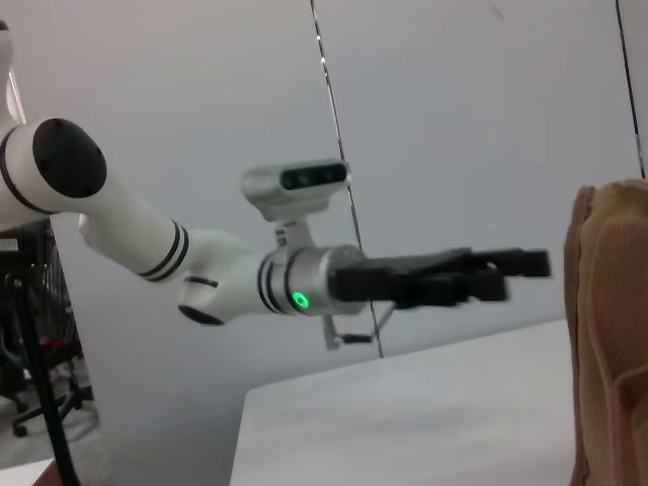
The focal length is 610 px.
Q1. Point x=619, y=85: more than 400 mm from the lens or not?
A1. Yes

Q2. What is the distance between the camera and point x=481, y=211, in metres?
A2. 0.833 m

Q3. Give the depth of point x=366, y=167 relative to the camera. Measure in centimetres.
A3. 81.4 cm

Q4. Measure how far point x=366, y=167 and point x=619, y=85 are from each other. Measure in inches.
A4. 14.0 in

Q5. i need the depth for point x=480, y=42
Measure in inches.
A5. 31.8 in

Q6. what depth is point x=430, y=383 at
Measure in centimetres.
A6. 70.1 cm

